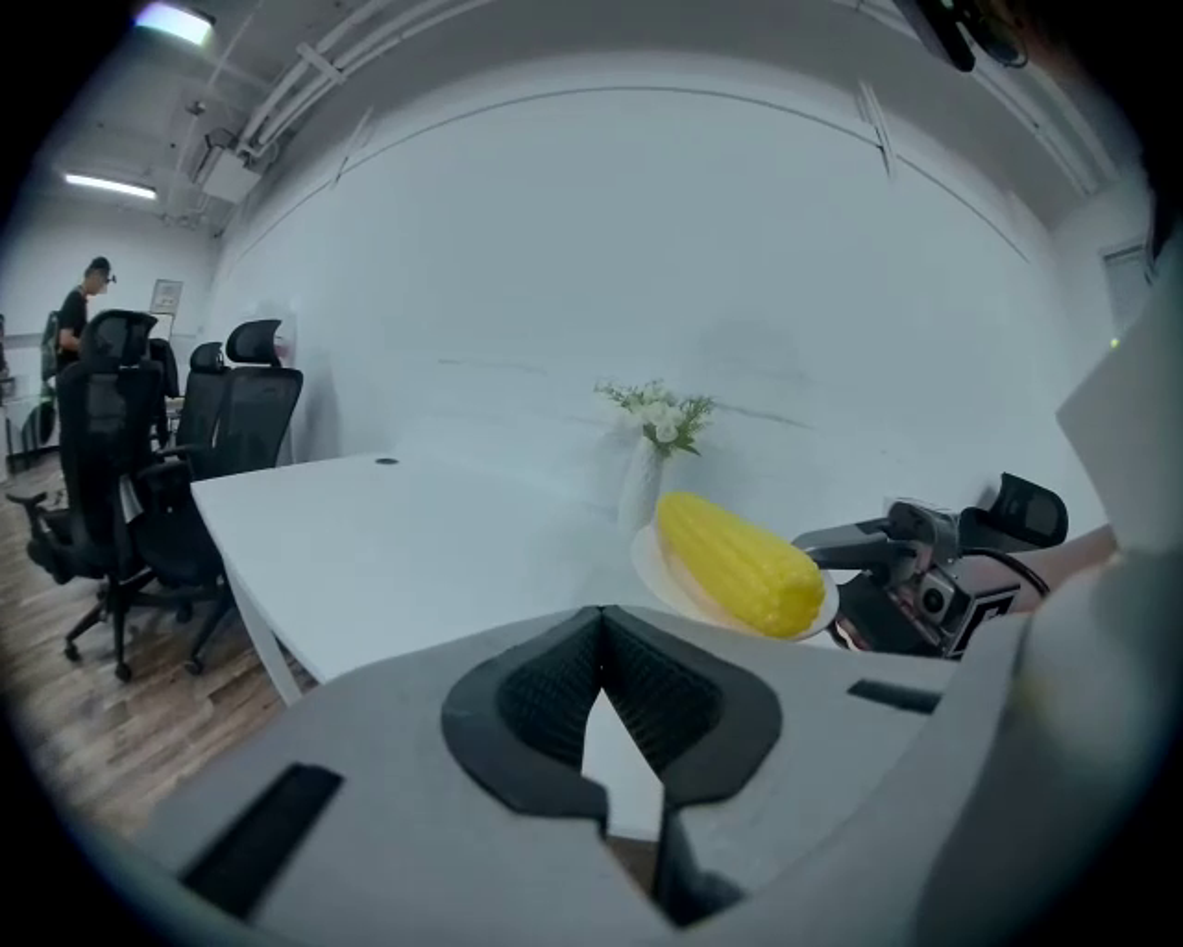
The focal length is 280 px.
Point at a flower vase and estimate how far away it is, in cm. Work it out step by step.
Location: (642, 481)
Edges: (629, 534), (652, 444)
Size in pixels = sqrt((652 - 629)^2 + (534 - 444)^2) = 93 px
Actual size ≈ 18.5 cm
Depth = focal length * actual size / size in pixels = 280 * 18.5 / 93 = 55.7 cm
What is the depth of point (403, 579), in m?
0.294
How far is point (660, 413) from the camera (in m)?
0.492
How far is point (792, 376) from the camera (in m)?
0.571
